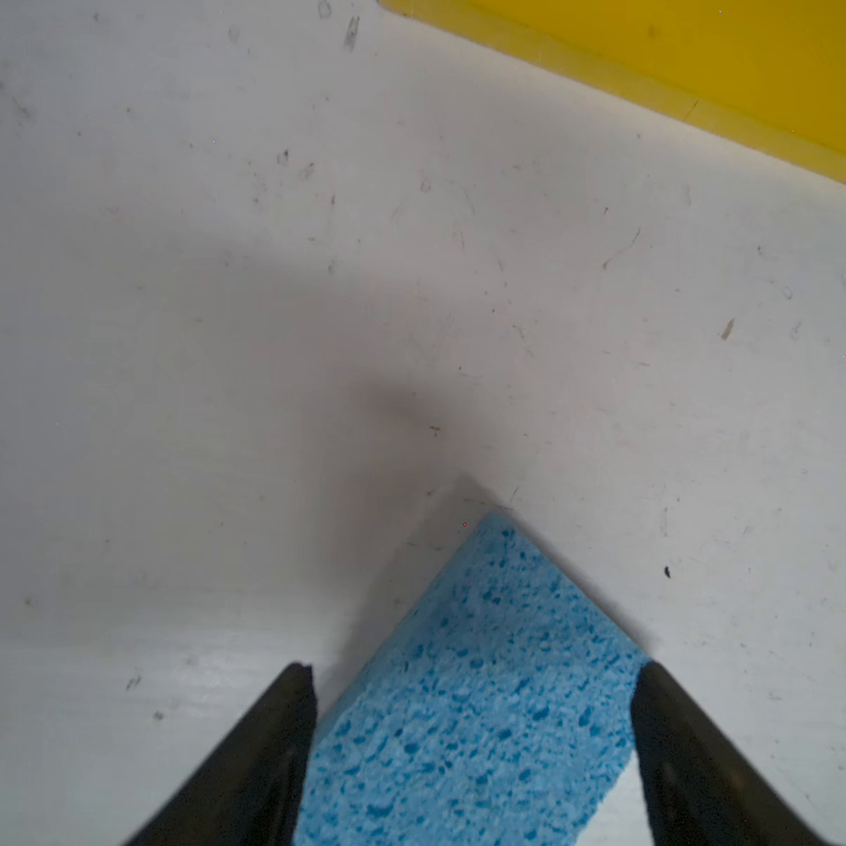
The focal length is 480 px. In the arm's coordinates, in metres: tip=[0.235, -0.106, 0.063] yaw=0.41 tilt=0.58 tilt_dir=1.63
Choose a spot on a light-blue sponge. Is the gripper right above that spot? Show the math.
Light-blue sponge: at (475, 738)
Going straight down, the gripper lands at: (439, 616)
Offset right in the image ≈ 0.010 m
Offset up in the image ≈ -0.032 m
Image right, in the arm's axes = (cos(yaw), sin(yaw)) = (cos(0.41), sin(0.41)) = (0.917, 0.399)
Image up, in the arm's axes = (-sin(yaw), cos(yaw)) = (-0.399, 0.917)
Move = offset right * image right + offset up * image up = 0.010 * (0.917, 0.399) + (-0.032) * (-0.399, 0.917) = (0.022, -0.025) m
Goal = tip + move = (0.235, -0.106) + (0.022, -0.025) = (0.257, -0.131) m
Distance to move = sqrt(0.022^2 + (-0.025)^2) = 0.033 m
Lined up (within 0.02 m)? 0.033 >= 0.02, so no
